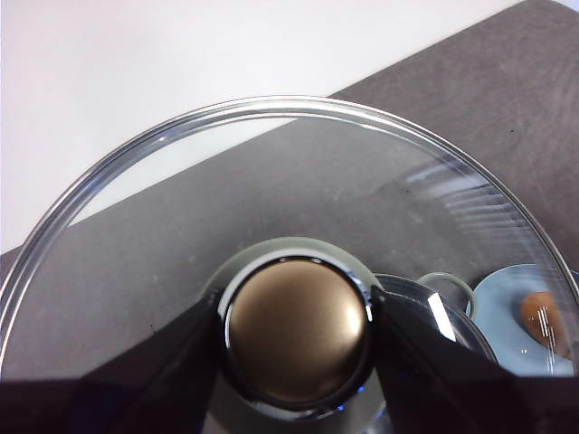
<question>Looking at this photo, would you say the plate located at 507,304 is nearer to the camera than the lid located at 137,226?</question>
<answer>yes</answer>
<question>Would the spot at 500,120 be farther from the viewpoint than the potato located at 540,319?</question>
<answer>yes</answer>
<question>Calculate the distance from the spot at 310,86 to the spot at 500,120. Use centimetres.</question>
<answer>35.9</answer>
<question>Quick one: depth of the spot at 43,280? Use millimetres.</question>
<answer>697</answer>
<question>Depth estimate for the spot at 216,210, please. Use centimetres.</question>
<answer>73.0</answer>
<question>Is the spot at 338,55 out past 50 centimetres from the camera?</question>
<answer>yes</answer>
